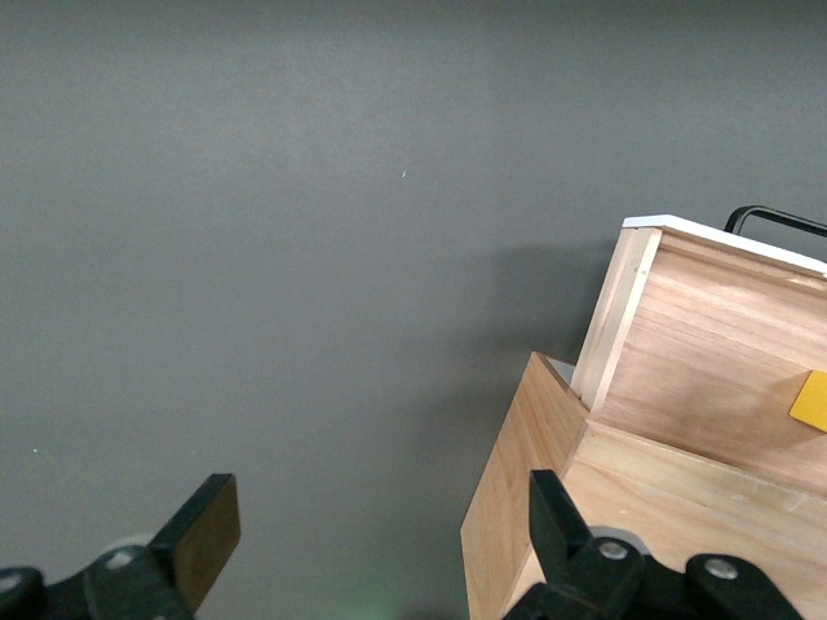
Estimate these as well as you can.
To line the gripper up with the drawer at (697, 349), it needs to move 27.1 cm to the right.
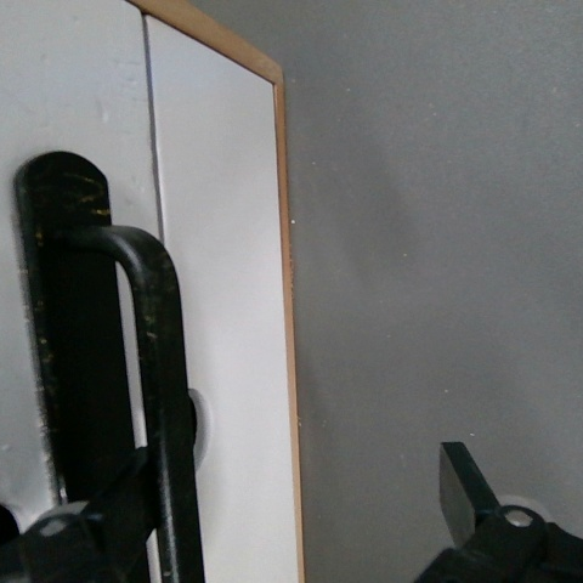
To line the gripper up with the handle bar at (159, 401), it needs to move 3.9 cm to the left.
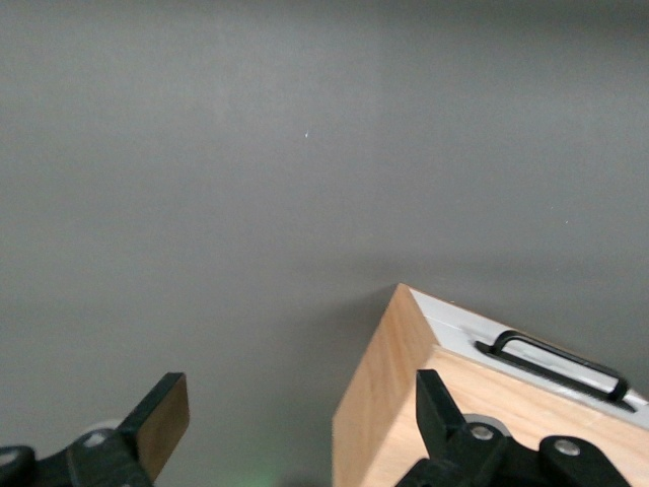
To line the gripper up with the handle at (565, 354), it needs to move 28.5 cm to the right.
